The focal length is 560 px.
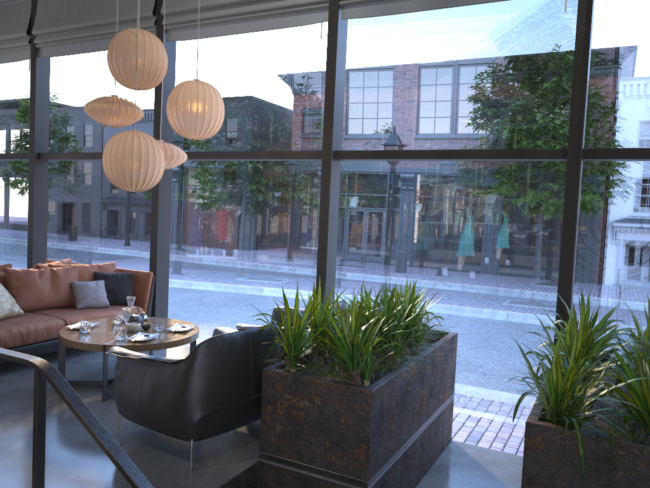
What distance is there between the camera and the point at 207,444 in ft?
11.5

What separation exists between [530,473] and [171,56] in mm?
5326

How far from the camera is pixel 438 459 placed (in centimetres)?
429

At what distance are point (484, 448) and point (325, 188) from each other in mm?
2576

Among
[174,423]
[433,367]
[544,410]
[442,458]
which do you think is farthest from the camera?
[442,458]

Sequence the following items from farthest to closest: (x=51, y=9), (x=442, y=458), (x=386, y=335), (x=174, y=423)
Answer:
(x=51, y=9) > (x=442, y=458) > (x=386, y=335) > (x=174, y=423)

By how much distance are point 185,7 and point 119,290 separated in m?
2.99

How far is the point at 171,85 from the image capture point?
6.13 meters

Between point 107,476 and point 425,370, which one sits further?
point 425,370

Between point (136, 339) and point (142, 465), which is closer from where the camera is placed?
point (142, 465)

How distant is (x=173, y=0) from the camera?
230 inches

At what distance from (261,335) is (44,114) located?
5.23m

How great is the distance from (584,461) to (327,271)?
298cm

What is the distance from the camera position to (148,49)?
440cm

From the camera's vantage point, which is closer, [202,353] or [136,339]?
[202,353]

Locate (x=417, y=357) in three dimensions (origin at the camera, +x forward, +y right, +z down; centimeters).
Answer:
(374, 61, 75)

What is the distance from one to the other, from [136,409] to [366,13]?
12.2ft

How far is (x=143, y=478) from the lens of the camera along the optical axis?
197 centimetres

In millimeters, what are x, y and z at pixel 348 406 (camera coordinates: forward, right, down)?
(3063, 130, 886)

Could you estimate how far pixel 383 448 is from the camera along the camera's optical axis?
10.5ft

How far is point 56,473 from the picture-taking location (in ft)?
9.97

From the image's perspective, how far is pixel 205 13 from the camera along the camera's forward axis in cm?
568

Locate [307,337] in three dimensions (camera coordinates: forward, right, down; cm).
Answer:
(319, -10, 53)
